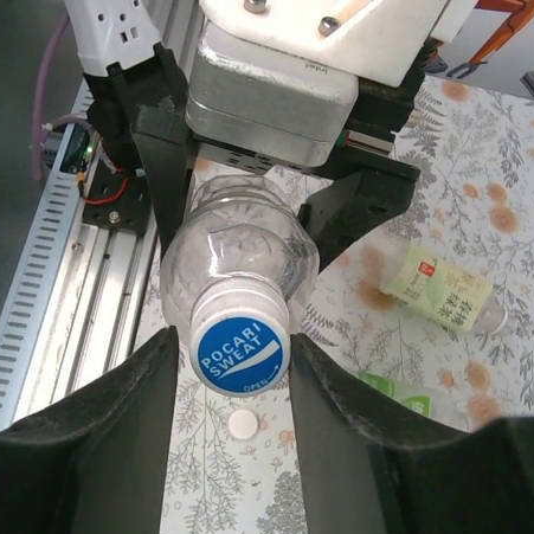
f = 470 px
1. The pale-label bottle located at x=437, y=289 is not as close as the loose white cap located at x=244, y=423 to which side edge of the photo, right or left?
left
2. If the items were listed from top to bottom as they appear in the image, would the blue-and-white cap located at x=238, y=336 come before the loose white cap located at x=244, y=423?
yes
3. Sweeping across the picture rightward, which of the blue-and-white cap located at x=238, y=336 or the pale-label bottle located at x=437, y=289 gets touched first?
the blue-and-white cap
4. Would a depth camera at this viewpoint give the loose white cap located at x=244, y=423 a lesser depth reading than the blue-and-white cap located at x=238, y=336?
no
